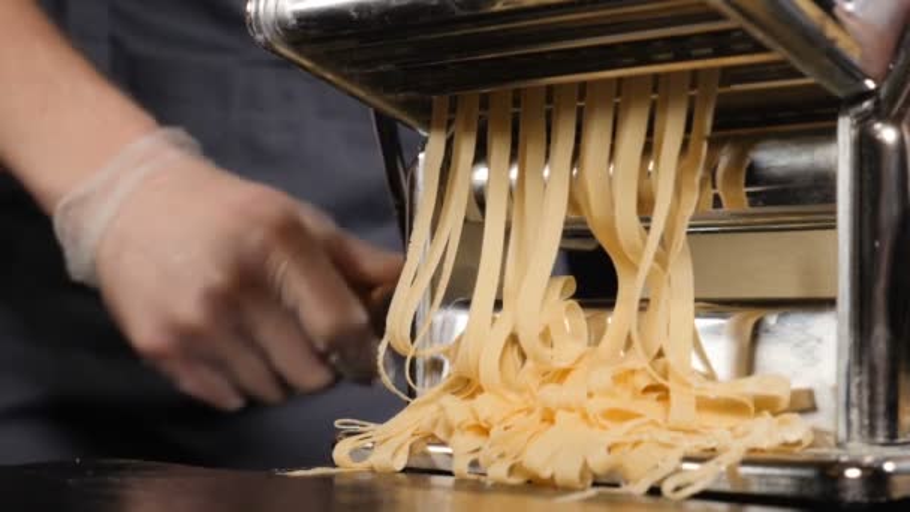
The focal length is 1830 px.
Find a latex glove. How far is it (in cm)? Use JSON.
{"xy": [226, 279], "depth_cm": 73.2}
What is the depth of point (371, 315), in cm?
75.8
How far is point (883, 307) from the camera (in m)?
0.55
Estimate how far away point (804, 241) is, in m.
0.62
